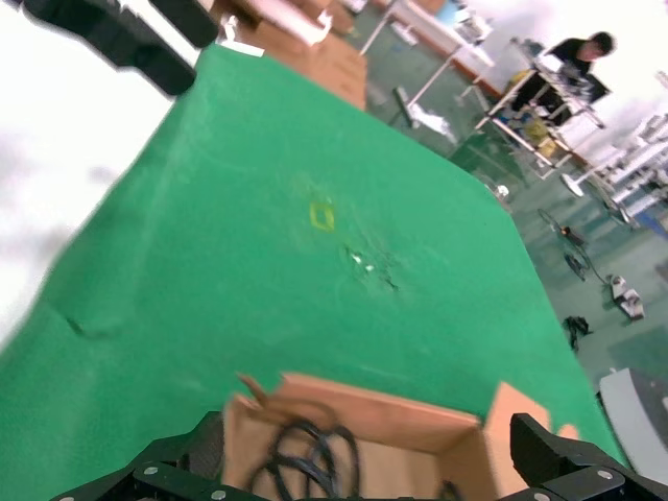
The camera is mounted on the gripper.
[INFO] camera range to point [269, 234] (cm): 40
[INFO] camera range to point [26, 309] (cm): 25
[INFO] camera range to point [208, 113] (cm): 45
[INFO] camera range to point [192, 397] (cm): 26
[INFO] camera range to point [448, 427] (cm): 32
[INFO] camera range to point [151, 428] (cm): 24
